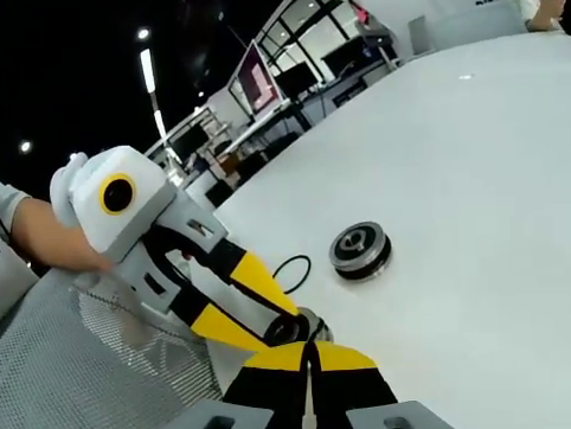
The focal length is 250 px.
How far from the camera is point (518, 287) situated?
0.077m

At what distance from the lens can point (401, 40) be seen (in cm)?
156.0

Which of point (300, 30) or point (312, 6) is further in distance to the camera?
point (300, 30)

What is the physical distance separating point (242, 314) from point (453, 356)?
7.02 inches

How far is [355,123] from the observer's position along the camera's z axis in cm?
46.0

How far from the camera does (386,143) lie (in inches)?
11.71

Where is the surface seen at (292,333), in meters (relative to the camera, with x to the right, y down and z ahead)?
(0.003, 0.068, 0.132)

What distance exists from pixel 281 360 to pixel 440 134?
26.8 centimetres

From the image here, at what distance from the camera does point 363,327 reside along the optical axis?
0.420 ft

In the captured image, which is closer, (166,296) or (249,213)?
(166,296)

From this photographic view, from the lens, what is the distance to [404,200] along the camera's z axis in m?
0.189

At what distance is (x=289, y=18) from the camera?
9.005 ft

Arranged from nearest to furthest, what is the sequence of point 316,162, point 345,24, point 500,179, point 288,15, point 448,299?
point 448,299
point 500,179
point 316,162
point 345,24
point 288,15

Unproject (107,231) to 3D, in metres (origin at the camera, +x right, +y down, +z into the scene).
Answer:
(-0.115, 0.010, 0.131)

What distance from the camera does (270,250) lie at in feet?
0.894

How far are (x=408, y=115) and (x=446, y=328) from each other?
33.5cm

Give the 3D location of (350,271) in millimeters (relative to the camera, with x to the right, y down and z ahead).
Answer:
(41, 37, 154)

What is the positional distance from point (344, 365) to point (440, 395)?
49mm

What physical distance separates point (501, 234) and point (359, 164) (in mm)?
212

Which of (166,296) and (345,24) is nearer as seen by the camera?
(166,296)

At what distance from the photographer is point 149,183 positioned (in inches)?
5.85

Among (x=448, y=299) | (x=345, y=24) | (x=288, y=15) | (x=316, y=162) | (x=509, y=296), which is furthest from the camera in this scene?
(x=288, y=15)

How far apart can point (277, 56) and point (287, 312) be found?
157.11 inches
